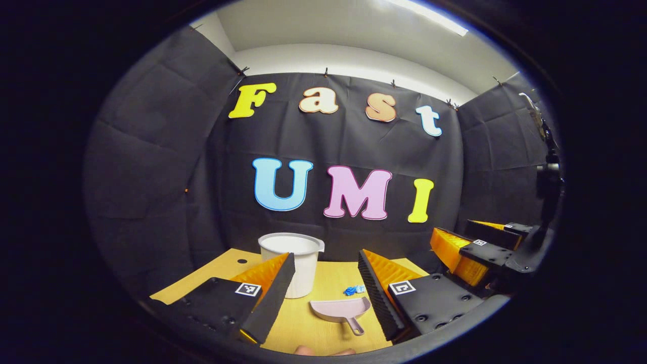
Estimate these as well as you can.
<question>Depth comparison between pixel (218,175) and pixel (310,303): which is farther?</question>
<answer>Pixel (218,175).</answer>
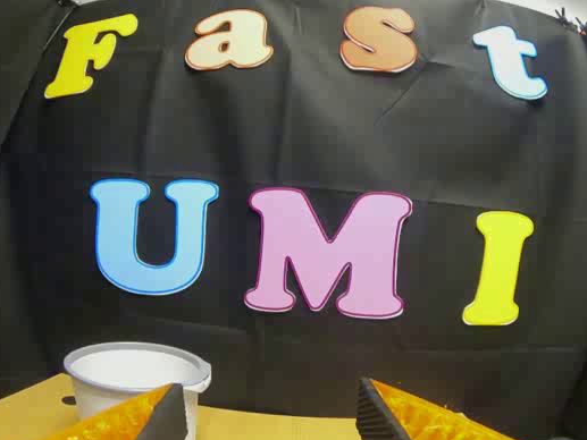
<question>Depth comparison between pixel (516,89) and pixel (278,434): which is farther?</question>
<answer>Pixel (516,89).</answer>
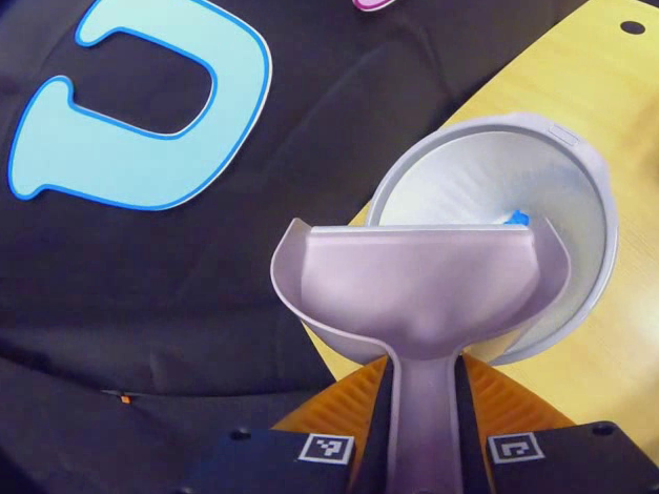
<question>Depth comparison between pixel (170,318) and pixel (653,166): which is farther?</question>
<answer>Pixel (170,318).</answer>
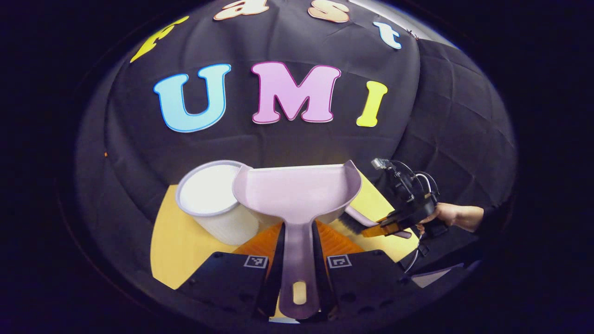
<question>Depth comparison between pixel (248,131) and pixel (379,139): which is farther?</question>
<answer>Pixel (379,139).</answer>
